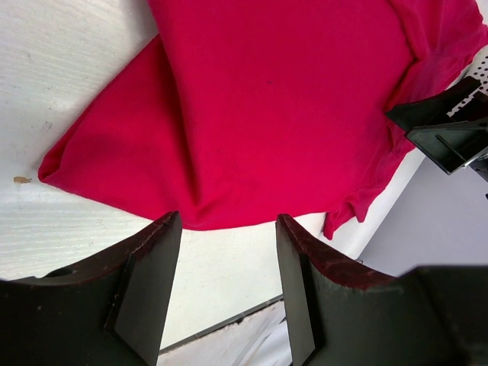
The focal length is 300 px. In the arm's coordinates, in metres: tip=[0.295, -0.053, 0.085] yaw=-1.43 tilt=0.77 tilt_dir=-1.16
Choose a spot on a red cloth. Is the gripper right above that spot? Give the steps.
Red cloth: at (245, 118)
Where the gripper would land: (158, 163)
Gap right in the image ≈ 0.073 m
Gap up in the image ≈ 0.005 m
Image right, in the arm's axes = (cos(yaw), sin(yaw)) = (cos(-1.43), sin(-1.43)) = (0.140, -0.990)
Image up, in the arm's axes = (-sin(yaw), cos(yaw)) = (0.990, 0.140)
Move = gap right * image right + gap up * image up = 0.073 * (0.140, -0.990) + 0.005 * (0.990, 0.140) = (0.015, -0.072) m
Goal = tip + move = (0.295, -0.053) + (0.015, -0.072) = (0.310, -0.125) m
Length of the move = sqrt(0.015^2 + (-0.072)^2) = 0.074 m
Lined up (within 0.02 m)? 0.074 >= 0.02, so no
